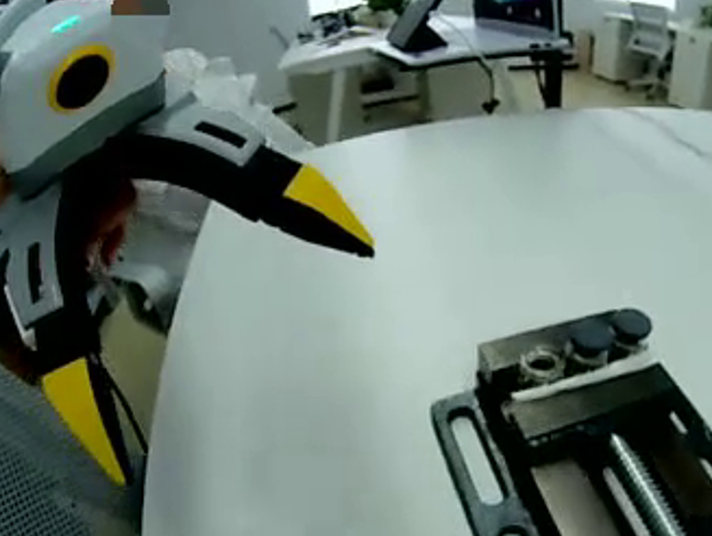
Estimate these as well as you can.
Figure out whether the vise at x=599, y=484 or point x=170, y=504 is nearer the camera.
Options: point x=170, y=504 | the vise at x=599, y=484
the vise at x=599, y=484
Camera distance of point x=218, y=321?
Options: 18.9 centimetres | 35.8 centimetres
35.8 centimetres
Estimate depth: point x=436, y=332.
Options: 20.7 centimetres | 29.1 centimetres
29.1 centimetres
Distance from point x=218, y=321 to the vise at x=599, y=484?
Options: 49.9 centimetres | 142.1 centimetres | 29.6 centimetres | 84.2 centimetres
29.6 centimetres
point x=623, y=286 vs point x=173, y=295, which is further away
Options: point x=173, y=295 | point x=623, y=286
point x=173, y=295
